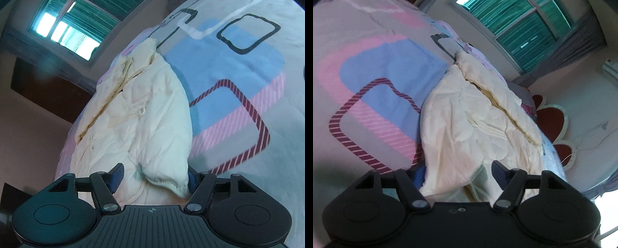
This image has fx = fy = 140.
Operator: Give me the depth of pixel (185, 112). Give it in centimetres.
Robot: 16.4 centimeters
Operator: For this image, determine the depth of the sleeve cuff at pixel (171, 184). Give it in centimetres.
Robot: 11.7 centimeters
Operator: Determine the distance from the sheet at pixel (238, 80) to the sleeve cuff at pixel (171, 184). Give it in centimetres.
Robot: 15.0 centimeters
